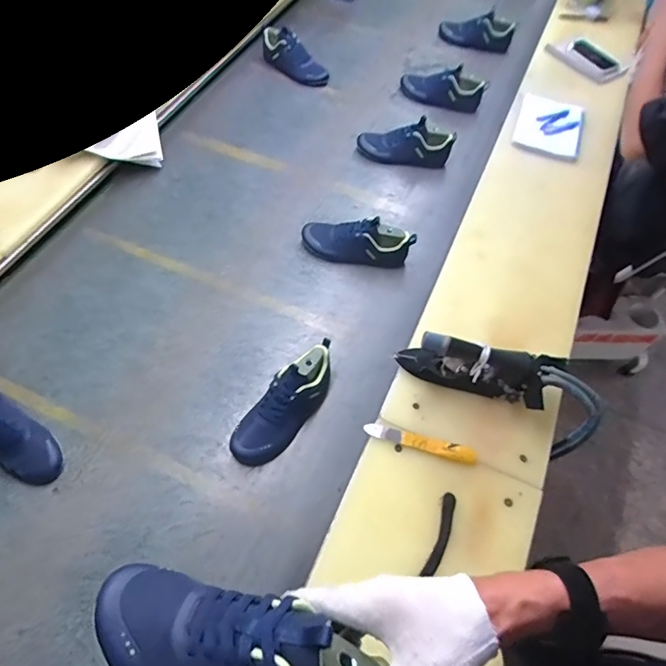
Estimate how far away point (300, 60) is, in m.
1.280
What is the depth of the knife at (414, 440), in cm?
70.6
